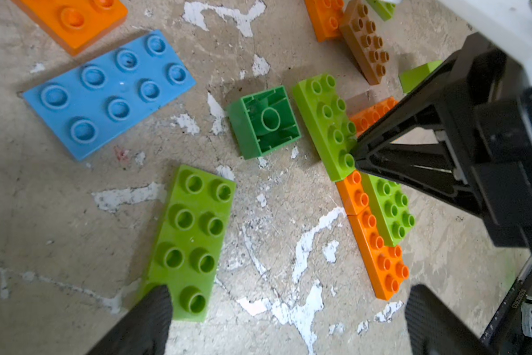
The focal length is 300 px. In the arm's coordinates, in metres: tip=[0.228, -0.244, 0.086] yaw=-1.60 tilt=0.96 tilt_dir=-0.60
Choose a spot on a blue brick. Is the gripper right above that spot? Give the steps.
Blue brick: at (107, 94)
Going straight down, the gripper lands at: (211, 278)
Error right in the picture: about -0.054 m
Error up in the picture: about 0.074 m
Picture right, in the arm's axes = (cos(yaw), sin(yaw)) = (cos(-1.60), sin(-1.60)) = (-0.029, -1.000)
Picture up, in the arm's axes = (-sin(yaw), cos(yaw)) = (1.000, -0.029)
Move = error right * picture right + error up * picture up = -0.054 * (-0.029, -1.000) + 0.074 * (1.000, -0.029) = (0.076, 0.052) m
New position = tip + move = (0.228, -0.244) + (0.076, 0.052) = (0.304, -0.192) m
Length of the move = sqrt(0.076^2 + 0.052^2) = 0.092 m
Lined up (within 0.02 m)? 0.092 >= 0.02, so no
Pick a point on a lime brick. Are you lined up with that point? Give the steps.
Lime brick: at (194, 222)
Going straight down, the gripper lands at: (211, 278)
Error right in the picture: about -0.011 m
Error up in the picture: about 0.024 m
Picture right, in the arm's axes = (cos(yaw), sin(yaw)) = (cos(-1.60), sin(-1.60)) = (-0.029, -1.000)
Picture up, in the arm's axes = (-sin(yaw), cos(yaw)) = (1.000, -0.029)
Move = error right * picture right + error up * picture up = -0.011 * (-0.029, -1.000) + 0.024 * (1.000, -0.029) = (0.024, 0.010) m
New position = tip + move = (0.228, -0.244) + (0.024, 0.010) = (0.252, -0.234) m
Length of the move = sqrt(0.024^2 + 0.010^2) = 0.026 m
Lined up (within 0.02 m)? 0.026 >= 0.02, so no
